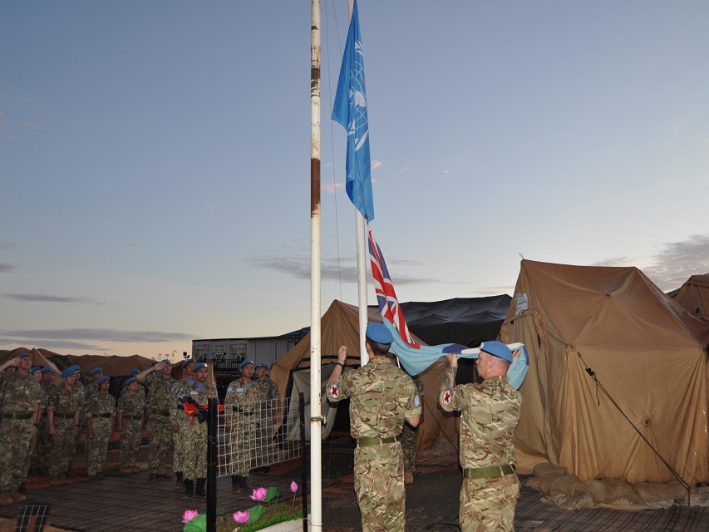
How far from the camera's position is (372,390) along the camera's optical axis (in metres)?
5.04

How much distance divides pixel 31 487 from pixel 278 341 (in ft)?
50.4

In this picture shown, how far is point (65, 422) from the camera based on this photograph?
35.3 ft

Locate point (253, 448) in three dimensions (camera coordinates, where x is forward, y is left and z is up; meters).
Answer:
(9.89, 1.73, -3.11)

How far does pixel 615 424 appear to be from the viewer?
8.84 m

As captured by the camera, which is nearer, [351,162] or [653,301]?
[351,162]

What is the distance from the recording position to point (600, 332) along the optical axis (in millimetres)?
9511

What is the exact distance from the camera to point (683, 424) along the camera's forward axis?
8851mm

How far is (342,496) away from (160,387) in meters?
4.49

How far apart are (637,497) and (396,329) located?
436cm

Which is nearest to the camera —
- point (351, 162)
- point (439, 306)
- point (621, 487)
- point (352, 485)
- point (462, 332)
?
point (351, 162)

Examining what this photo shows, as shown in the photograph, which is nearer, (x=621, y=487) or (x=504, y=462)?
(x=504, y=462)

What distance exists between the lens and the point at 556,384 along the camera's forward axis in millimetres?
9204

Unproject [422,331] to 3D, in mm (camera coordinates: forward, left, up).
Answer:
(15148, -1773, -1701)

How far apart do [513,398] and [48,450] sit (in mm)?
10739

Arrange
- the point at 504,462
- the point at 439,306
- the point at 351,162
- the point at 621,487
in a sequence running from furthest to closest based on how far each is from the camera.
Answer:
the point at 439,306 > the point at 621,487 > the point at 351,162 > the point at 504,462

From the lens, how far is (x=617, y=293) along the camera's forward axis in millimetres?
10214

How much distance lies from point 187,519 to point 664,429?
7.10m

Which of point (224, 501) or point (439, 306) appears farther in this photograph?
point (439, 306)

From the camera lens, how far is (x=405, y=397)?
5.16 meters

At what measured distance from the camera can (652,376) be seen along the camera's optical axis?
891 centimetres

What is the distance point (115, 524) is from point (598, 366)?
725 centimetres

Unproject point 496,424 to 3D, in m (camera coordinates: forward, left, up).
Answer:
(4.49, -1.10, -1.22)
